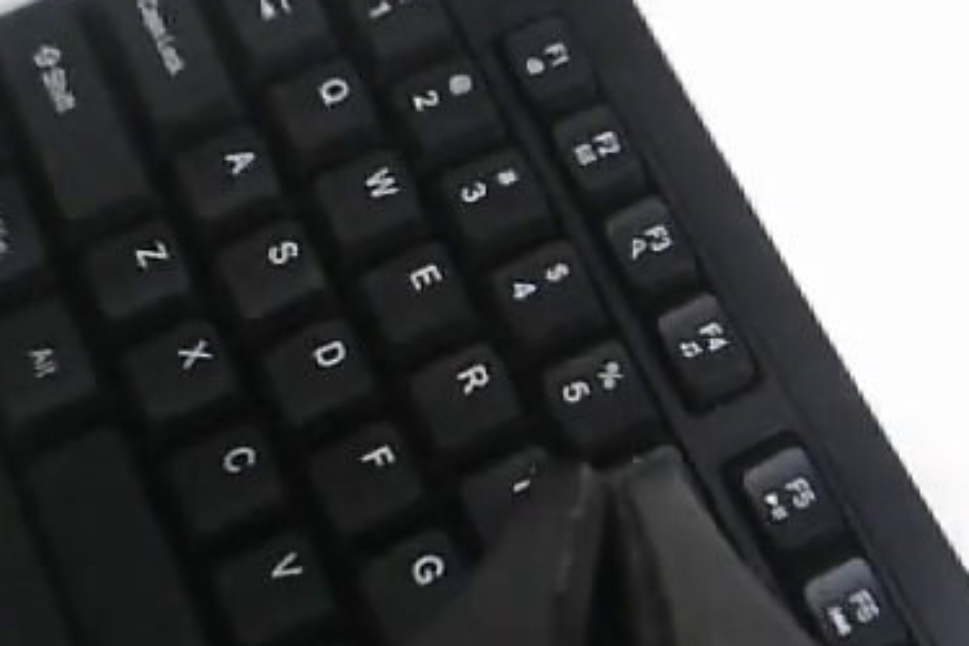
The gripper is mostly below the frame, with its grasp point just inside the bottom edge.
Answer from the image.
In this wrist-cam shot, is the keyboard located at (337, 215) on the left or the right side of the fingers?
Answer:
left
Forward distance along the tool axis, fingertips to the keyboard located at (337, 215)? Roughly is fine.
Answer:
around 0.10 meters
